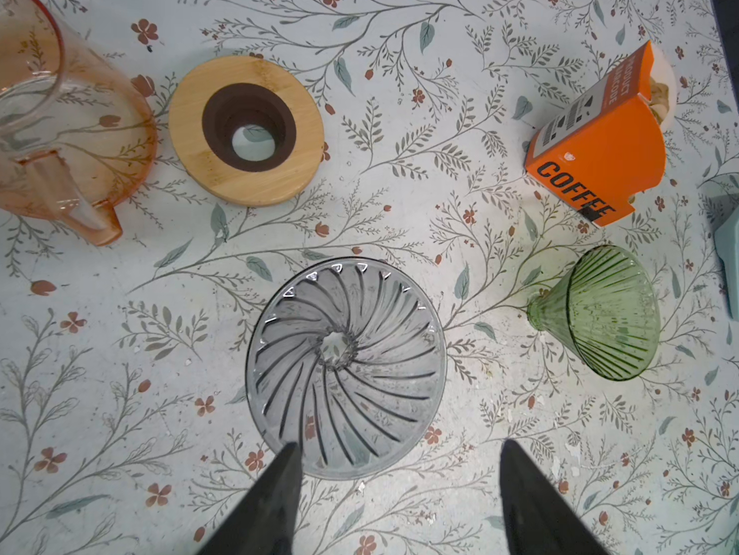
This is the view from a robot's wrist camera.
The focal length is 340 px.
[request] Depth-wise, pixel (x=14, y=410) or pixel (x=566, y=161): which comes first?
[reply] pixel (x=14, y=410)
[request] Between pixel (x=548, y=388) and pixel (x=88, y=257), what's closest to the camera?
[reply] pixel (x=88, y=257)
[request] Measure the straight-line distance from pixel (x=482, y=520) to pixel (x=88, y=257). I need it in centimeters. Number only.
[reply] 34.8
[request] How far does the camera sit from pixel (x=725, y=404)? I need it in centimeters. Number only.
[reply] 36.7
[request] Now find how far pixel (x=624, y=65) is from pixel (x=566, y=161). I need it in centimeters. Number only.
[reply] 7.6
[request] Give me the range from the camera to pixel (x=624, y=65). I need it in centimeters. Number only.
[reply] 24.2
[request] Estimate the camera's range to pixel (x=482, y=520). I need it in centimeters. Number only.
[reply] 28.2
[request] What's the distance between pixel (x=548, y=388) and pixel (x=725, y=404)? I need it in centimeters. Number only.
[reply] 26.4
